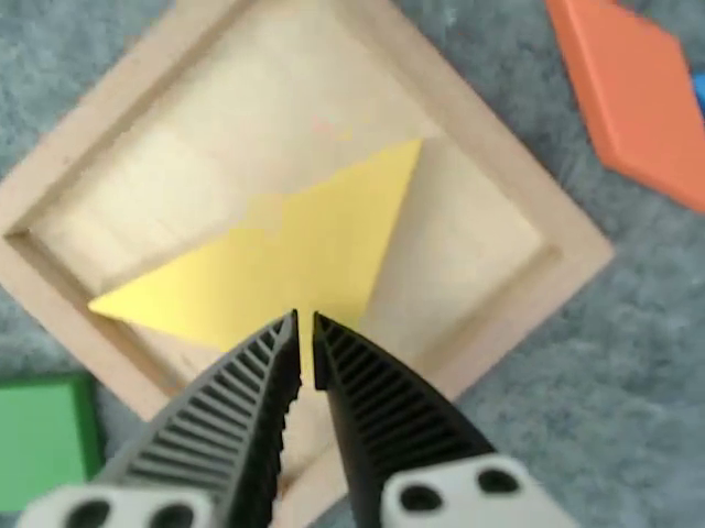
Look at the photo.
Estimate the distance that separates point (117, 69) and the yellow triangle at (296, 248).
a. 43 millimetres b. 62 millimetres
b. 62 millimetres

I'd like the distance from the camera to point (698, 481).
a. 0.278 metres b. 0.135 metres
b. 0.135 metres

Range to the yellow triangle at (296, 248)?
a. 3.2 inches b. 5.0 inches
b. 5.0 inches

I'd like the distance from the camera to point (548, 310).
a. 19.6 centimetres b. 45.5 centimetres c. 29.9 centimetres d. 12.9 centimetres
d. 12.9 centimetres

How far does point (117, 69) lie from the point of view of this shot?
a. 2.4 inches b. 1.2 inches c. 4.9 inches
c. 4.9 inches

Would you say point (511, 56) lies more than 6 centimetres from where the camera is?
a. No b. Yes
b. Yes

